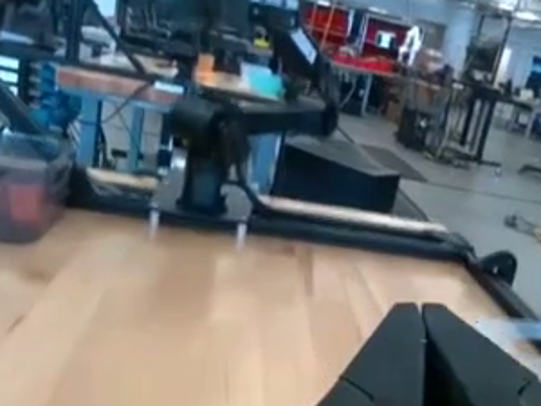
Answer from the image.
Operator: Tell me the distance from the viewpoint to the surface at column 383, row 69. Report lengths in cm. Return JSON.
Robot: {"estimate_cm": 560.0}
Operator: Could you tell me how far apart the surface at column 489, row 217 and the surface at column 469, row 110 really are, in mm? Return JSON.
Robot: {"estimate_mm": 1217}
